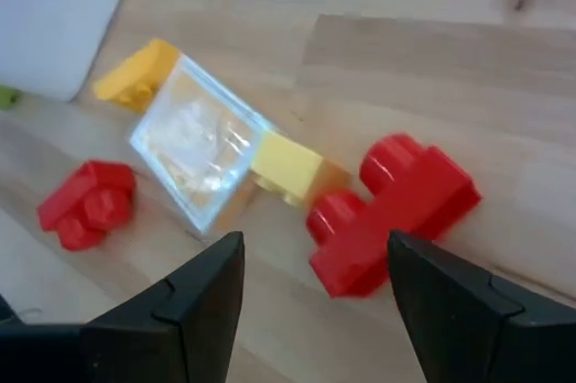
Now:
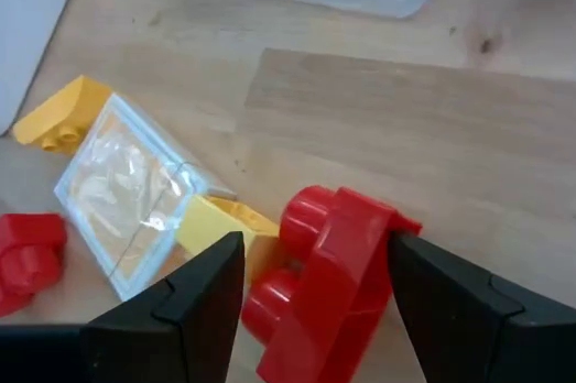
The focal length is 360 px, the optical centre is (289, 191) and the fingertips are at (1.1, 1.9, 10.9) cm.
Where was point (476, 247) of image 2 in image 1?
[511, 174]
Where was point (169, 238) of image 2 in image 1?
[238, 175]
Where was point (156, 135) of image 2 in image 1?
[226, 91]
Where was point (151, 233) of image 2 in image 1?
[221, 173]
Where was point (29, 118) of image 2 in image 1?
[109, 76]
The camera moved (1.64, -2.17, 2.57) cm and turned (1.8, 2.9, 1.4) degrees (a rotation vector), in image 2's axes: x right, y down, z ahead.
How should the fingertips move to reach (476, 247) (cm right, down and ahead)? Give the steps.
Match in image 1: (511, 174)
Lens distortion: small
With the camera's turn undone = (511, 174) rotated by (-1.8, -2.9, -1.4) degrees = (486, 181)
Shift in y = 181 − 247 = -66 px
Pixels from centre = 181 − 191 = -10 px
Depth = (focal length × move down − pixels from centre × move ahead) / shift = (360 × (-2.17) − (-10) × 2.57) / (-66) = (-781.2 − (-25.7)) / (-66) = -755.5 / (-66) = 11.4 cm
Right of the camera = (x − centre x) × depth / focal length = (476 − 289) × 11.4 / 360 = 5.9 cm
Down from the camera = (y − centre y) × depth / focal length = (247 − 191) × 11.4 / 360 = 1.8 cm
Offset = (right, down, depth) − fingertips = (5.9, 1.8, 11.4) − (1.1, 1.9, 10.9) = (4.8, -0.1, 0.5) cm
If I closed now, would that point be between the fingertips? maybe
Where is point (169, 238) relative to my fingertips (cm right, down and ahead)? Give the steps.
Match in image 1: (238, 175)
Lens distortion: small
With the camera's turn undone = (238, 175) rotated by (-1.8, -2.9, -1.4) degrees = (219, 188)
Shift in x = 219 − 169 = 50 px
Pixels from centre = 219 − 289 = -70 px
Depth = (focal length × move right − pixels from centre × move ahead) / shift = (360 × 1.64 − (-70) × 2.57) / 50 = (590.4 − (-179.9)) / 50 = 770.3 / 50 = 15.4 cm
Right of the camera = (x − centre x) × depth / focal length = (169 − 289) × 15.4 / 360 = -5.1 cm
Down from the camera = (y − centre y) × depth / focal length = (238 − 191) × 15.4 / 360 = 2.0 cm
Offset = (right, down, depth) − fingertips = (-5.1, 2.0, 15.4) − (1.1, 1.9, 10.9) = (-6.2, 0.1, 4.5) cm
If I closed now, would that point be between the fingertips? no
